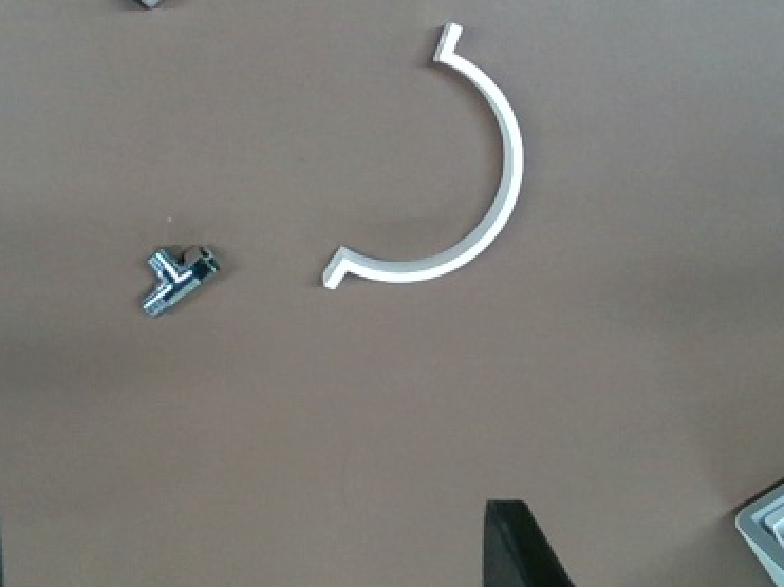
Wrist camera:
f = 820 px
How much left-right adjustment before the fingers are lined up with the white curved strip seen at (349, 262) (inches)? No need to be exact. Answer in JSON. Positive means right.

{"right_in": 2}

Tell me how much farther the gripper must advance to line up with the white curved strip seen at (349, 262). I need it in inches. No need to be exact. Answer in JSON.

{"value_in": 16}

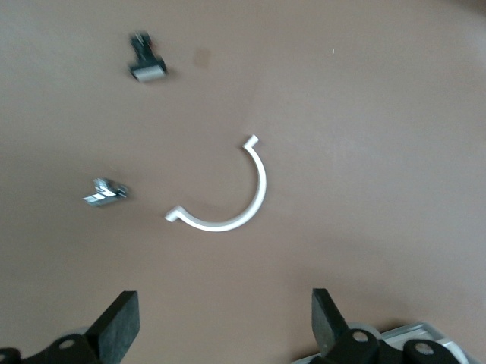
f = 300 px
How much left-right adjustment before the fingers are lined up with the white curved strip seen at (178, 212) (inches)? No need to be exact. Answer in JSON. Positive means right.

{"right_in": -4}

Tell me how much farther the gripper must advance to line up with the white curved strip seen at (178, 212). I need it in inches. No need to be exact. Answer in JSON.

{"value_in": 12}

